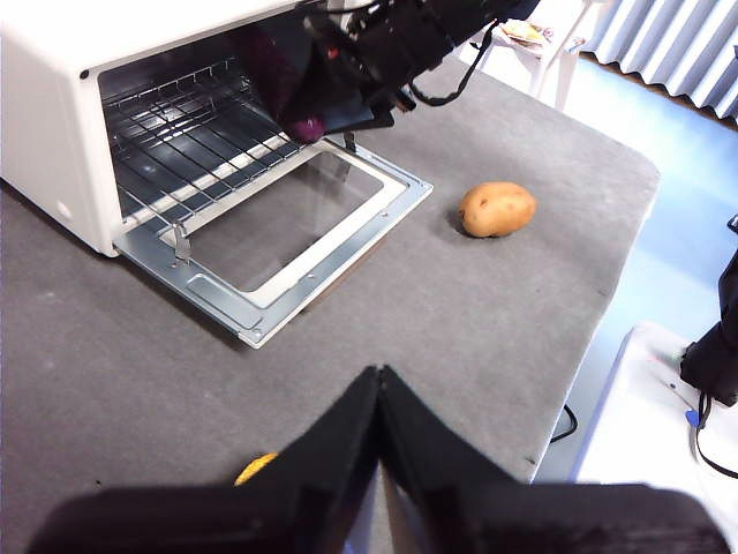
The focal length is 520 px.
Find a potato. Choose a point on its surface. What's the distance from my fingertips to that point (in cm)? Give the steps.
Where the fingertips would meet: pixel (382, 403), depth: about 12.3 cm
Potato: pixel (499, 209), depth: about 58.2 cm
Ahead = object depth - fingertip depth = 58.2 - 12.3 = 45.9 cm
Right of the fingertips: about 13.4 cm
Down from the fingertips: about -10.6 cm
Straight-line distance = sqrt(ahead^2 + right^2 + down^2) = sqrt(45.9^2 + 13.4^2 + (-10.6)^2) = 49.0 cm
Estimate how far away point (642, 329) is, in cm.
57.5
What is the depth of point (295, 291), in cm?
44.3
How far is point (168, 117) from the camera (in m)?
0.59
